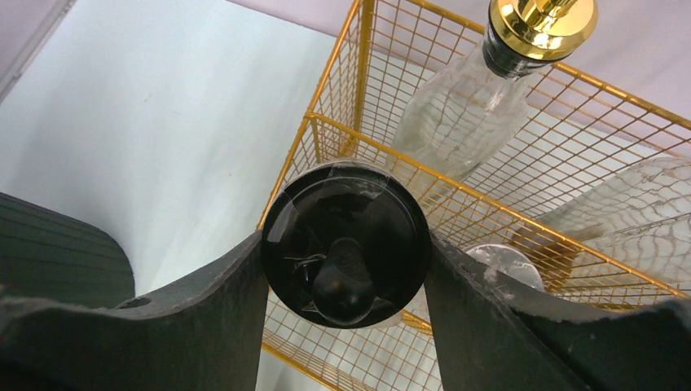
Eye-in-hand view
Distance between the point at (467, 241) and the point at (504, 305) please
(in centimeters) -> About 30.9 cm apart.
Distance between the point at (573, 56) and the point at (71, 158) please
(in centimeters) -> About 57.3 cm apart.
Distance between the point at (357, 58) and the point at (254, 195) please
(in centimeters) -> About 21.5 cm apart.
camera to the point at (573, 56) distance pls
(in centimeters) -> Roughly 35.5 cm from the viewpoint.
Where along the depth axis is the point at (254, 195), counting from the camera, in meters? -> Maybe 0.405 m.
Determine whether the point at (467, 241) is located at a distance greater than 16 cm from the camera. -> Yes
